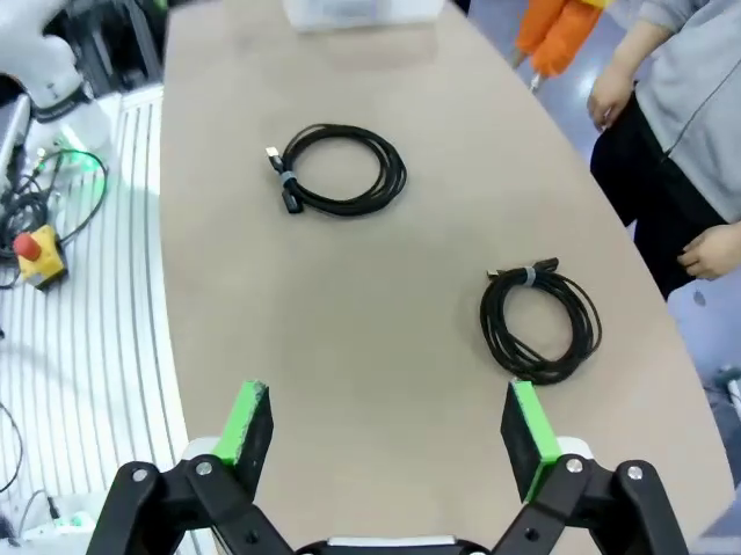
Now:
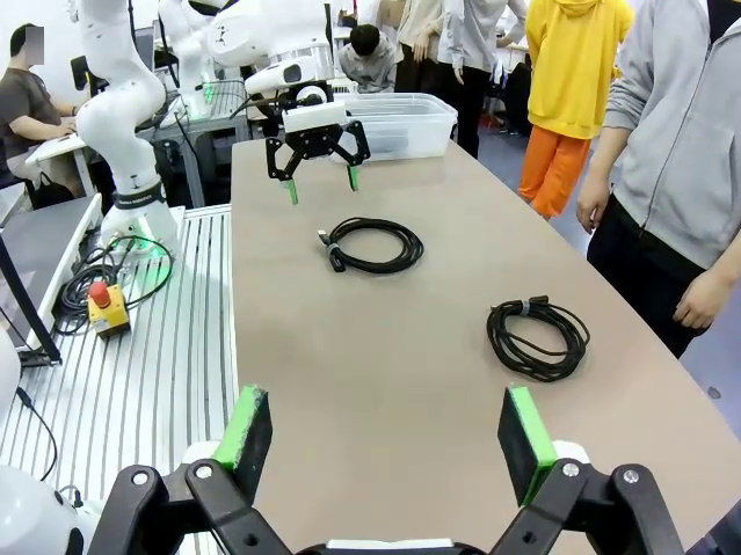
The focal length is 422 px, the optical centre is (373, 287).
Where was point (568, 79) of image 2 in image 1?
out of view
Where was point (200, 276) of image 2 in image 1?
[138, 188]
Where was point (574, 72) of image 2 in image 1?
out of view
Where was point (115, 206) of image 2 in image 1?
[36, 121]
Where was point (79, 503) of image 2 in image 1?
[55, 512]
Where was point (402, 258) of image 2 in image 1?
[378, 191]
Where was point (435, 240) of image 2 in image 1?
[421, 155]
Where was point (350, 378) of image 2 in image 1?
[312, 382]
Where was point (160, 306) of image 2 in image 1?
[97, 237]
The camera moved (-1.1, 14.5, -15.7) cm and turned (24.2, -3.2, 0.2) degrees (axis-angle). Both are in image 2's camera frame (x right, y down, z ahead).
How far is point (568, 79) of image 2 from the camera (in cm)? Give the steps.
Match in image 1: out of view, so can't triangulate
Depth ≈ 152.2 cm
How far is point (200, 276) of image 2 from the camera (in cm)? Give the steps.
Match in image 1: (138, 188)
Lens distortion: too large to triangulate
Depth ≈ 86.0 cm
